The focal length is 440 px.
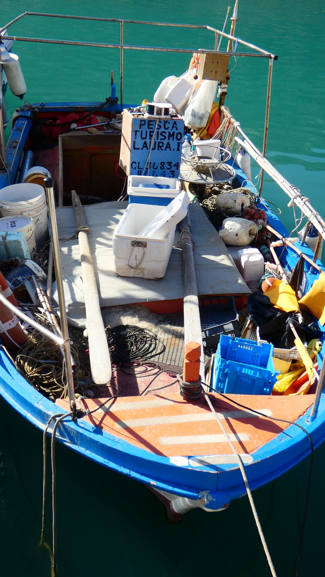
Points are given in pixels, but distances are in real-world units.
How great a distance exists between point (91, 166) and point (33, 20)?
17454 millimetres

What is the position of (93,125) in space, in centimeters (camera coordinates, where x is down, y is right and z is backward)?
(-307, -130, -838)

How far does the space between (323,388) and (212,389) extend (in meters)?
0.90

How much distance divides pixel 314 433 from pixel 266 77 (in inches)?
660

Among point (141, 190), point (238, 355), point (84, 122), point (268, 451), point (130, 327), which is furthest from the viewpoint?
point (84, 122)

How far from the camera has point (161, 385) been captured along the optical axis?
151 inches

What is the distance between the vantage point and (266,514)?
3879mm

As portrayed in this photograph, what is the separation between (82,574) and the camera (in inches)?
135

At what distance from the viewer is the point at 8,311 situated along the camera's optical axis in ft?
12.1

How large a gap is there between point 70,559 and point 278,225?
14.8 feet

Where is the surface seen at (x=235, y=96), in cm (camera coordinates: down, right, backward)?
(-629, 241, -1457)

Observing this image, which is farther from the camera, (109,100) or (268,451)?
(109,100)

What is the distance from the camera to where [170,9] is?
24500 millimetres

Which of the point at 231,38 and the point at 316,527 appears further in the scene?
the point at 231,38

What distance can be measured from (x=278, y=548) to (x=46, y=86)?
1472 centimetres

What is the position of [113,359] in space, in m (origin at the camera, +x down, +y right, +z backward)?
(0.65, -0.45, -4.05)

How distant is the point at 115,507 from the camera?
384cm

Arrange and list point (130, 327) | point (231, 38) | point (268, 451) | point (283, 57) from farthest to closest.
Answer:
1. point (283, 57)
2. point (231, 38)
3. point (130, 327)
4. point (268, 451)

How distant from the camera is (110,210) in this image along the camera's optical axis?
6.07 m

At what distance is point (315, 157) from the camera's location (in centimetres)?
1118

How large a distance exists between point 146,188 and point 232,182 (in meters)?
2.41

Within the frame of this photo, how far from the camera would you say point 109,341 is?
4.16 m

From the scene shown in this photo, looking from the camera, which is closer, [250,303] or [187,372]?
[187,372]
